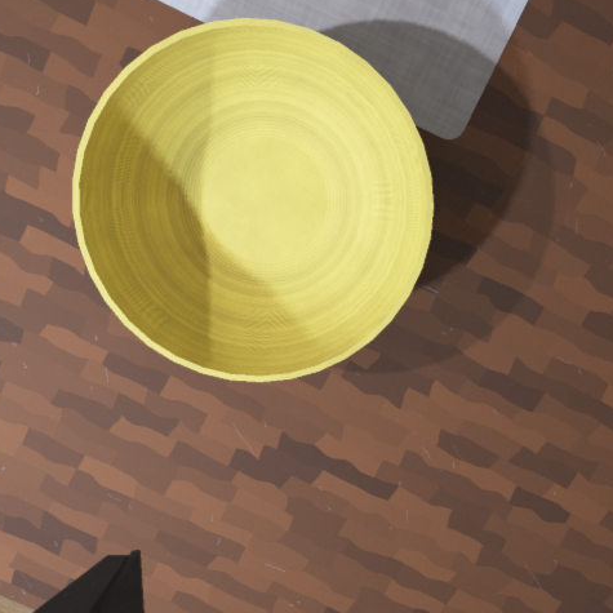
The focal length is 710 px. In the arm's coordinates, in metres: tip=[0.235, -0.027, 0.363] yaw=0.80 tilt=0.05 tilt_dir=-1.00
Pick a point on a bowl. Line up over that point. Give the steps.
Bowl: pixel (252, 199)
Where the gripper would land: (363, 274)
Gap right in the image ≈ -0.060 m
Gap up in the image ≈ 0.039 m
Image right, in the arm's axes = (cos(yaw), sin(yaw)) = (cos(0.80), sin(0.80)) = (0.697, 0.717)
Image up, in the arm's axes = (-sin(yaw), cos(yaw)) = (-0.717, 0.697)
Move = gap right × image right + gap up × image up = -0.060 × (0.697, 0.717) + 0.039 × (-0.717, 0.697) = (-0.070, -0.016) m
Goal = tip + move = (0.235, -0.027) + (-0.070, -0.016) = (0.165, -0.043) m
Distance to move = √((-0.070)² + (-0.016)²) = 0.072 m
Already lined up (within 0.02 m)? 0.072 ≥ 0.02, so no
